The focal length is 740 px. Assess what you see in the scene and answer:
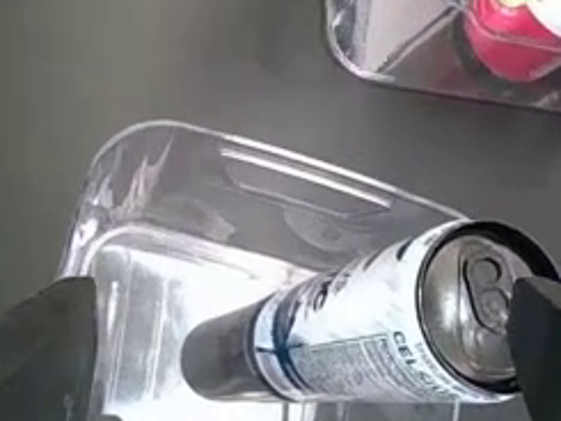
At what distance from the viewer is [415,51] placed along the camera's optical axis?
0.413m

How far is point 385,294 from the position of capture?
0.240 meters

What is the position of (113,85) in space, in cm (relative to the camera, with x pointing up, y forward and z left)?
(6.5, 37.8, 8.7)

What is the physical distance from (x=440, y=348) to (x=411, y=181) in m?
0.209

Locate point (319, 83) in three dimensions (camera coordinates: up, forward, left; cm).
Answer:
(7.3, 42.2, -2.1)

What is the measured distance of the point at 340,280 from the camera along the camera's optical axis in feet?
0.917

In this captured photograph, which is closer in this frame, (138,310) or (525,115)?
(138,310)

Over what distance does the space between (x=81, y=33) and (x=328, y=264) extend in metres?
0.176

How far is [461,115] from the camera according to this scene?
1.476 feet

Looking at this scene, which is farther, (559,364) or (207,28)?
(207,28)

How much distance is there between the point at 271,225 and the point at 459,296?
13.2cm

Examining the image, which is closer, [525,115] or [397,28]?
[397,28]

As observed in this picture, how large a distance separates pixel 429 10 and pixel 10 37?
0.213m

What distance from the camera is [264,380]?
357 millimetres

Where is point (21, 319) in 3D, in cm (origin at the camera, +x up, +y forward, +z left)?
(-1.3, 8.6, 3.1)

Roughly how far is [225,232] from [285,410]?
92 mm

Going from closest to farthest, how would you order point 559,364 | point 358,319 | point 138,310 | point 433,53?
point 559,364 → point 358,319 → point 138,310 → point 433,53

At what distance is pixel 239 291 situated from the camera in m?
0.375

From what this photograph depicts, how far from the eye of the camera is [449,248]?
23.6cm

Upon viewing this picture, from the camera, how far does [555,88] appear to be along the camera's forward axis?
445mm

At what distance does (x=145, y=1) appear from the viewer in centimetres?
39.6

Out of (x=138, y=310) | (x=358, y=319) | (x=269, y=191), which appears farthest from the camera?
(x=138, y=310)

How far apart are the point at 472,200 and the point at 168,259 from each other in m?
0.183
